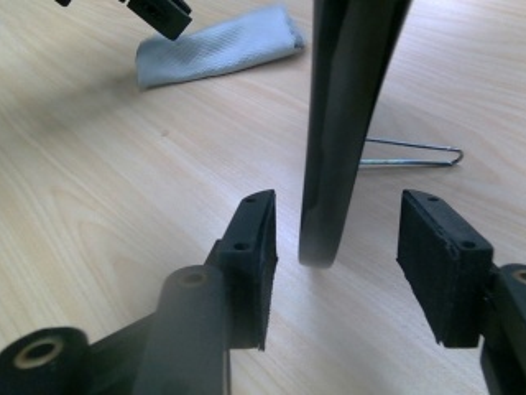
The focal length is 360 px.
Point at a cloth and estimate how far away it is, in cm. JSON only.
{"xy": [257, 37], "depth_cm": 28.7}
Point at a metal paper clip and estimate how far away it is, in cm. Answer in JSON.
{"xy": [454, 150], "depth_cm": 21.7}
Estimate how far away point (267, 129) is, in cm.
25.0
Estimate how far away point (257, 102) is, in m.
0.267
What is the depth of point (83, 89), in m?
0.310
